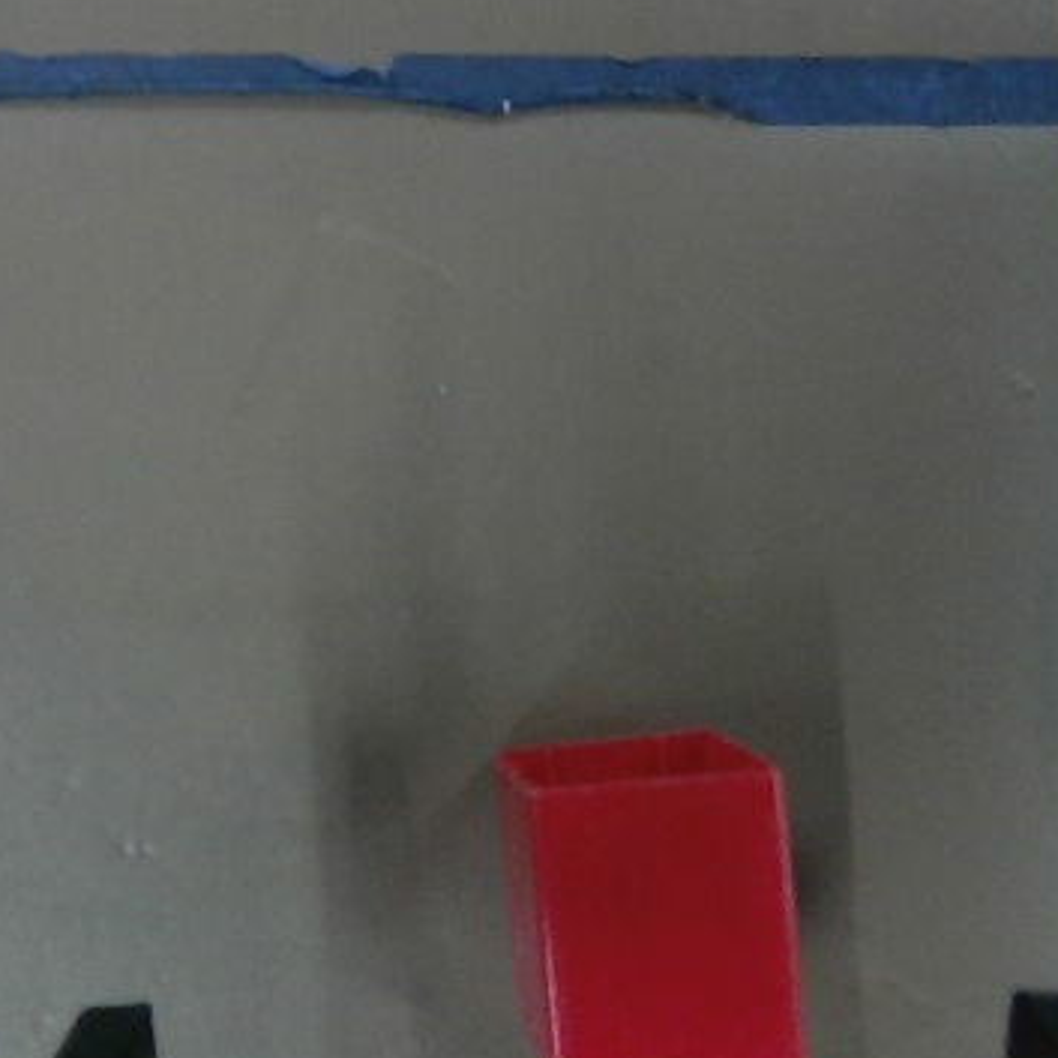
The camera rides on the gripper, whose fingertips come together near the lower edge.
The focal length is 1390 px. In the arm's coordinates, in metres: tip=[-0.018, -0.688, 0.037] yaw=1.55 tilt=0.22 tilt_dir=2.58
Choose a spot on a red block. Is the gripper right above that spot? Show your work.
Red block: pixel (648, 843)
Where the gripper would land: (571, 1025)
Offset right in the image ≈ 0.010 m
Offset up in the image ≈ 0.020 m
Image right, in the arm's axes = (cos(yaw), sin(yaw)) = (cos(1.55), sin(1.55)) = (0.021, 1.000)
Image up, in the arm's axes = (-sin(yaw), cos(yaw)) = (-1.000, 0.021)
Move = offset right * image right + offset up * image up = 0.010 * (0.021, 1.000) + 0.020 * (-1.000, 0.021) = (-0.020, 0.010) m
Target = tip + move = (-0.018, -0.688) + (-0.020, 0.010) = (-0.038, -0.678) m
Distance to move = sqrt((-0.020)^2 + 0.010^2) = 0.022 m
Lined up (within 0.02 m)? 0.022 >= 0.02, so no
